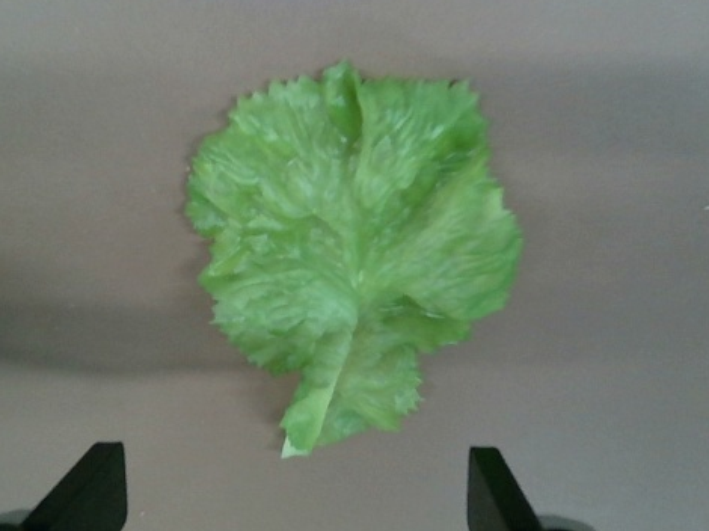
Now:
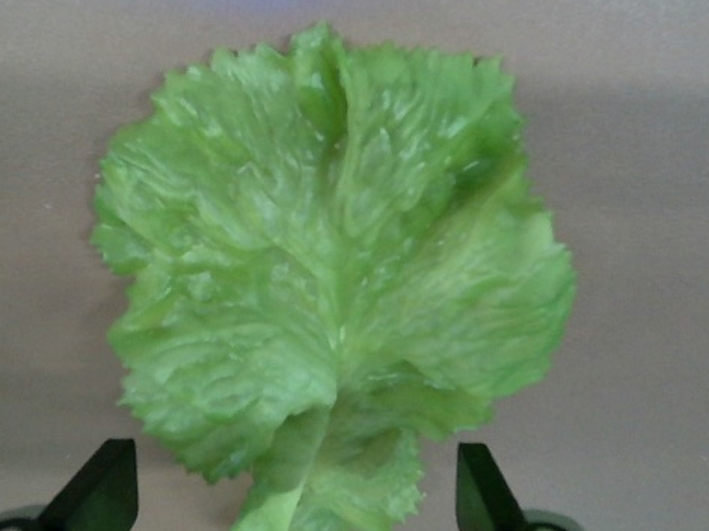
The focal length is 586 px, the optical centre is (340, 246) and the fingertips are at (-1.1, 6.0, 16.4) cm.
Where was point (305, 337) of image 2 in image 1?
[334, 279]
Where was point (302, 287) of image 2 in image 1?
[331, 244]
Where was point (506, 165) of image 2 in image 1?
[473, 155]
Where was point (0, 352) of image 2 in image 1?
[118, 293]
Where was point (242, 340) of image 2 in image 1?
[291, 280]
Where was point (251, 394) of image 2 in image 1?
[299, 316]
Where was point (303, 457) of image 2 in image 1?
[335, 363]
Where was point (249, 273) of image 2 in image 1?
[294, 235]
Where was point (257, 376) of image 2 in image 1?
[303, 304]
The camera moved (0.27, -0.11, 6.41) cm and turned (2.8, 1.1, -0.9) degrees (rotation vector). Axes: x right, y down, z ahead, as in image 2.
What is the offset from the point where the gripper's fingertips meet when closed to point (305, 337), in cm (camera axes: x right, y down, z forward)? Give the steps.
In image 1: (334, 279)
Lens distortion: small
Corrected for the turn = (334, 279) rotated by (-2.8, -1.1, 0.9) degrees = (322, 308)
Parallax in y = 308 - 337 = -29 px
Pixels from centre = 308 - 246 = 62 px
Depth = (focal length × move down - pixels from centre × move ahead) / parallax = (586 × (-0.11) - 62 × 6.41) / (-29) = (-64.46 - 397.42) / (-29) = -461.88 / (-29) = 15.9 cm
Right of the camera = (x - centre x) × depth / focal length = (305 - 340) × 15.9 / 586 = -0.9 cm
Down from the camera = (y - centre y) × depth / focal length = (337 - 246) × 15.9 / 586 = 2.5 cm
From the fingertips = (right, down, depth) - fingertips = (-0.9, 2.5, 15.9) - (-1.1, 6.0, 16.4) = (0.2, -3.5, -0.5) cm
Is that point where the fingertips would close? no
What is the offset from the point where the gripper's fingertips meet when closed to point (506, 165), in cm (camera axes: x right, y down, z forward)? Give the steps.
In image 1: (473, 155)
Lens distortion: small
Corrected for the turn = (473, 155) rotated by (-2.8, -1.1, 0.9) degrees = (462, 186)
Parallax in x = 462 - 506 = -44 px
Pixels from centre = 462 - 340 = 122 px
Depth = (focal length × move right - pixels from centre × move ahead) / parallax = (586 × 0.27 - 122 × 6.41) / (-44) = (158.22 - 782.02) / (-44) = -623.8 / (-44) = 14.2 cm
Right of the camera = (x - centre x) × depth / focal length = (506 - 340) × 14.2 / 586 = 4.0 cm
Down from the camera = (y - centre y) × depth / focal length = (165 - 246) × 14.2 / 586 = -2.0 cm
From the fingertips = (right, down, depth) - fingertips = (4.0, -2.0, 14.2) - (-1.1, 6.0, 16.4) = (5.1, -8.0, -2.2) cm
Is that point where the fingertips would close? no
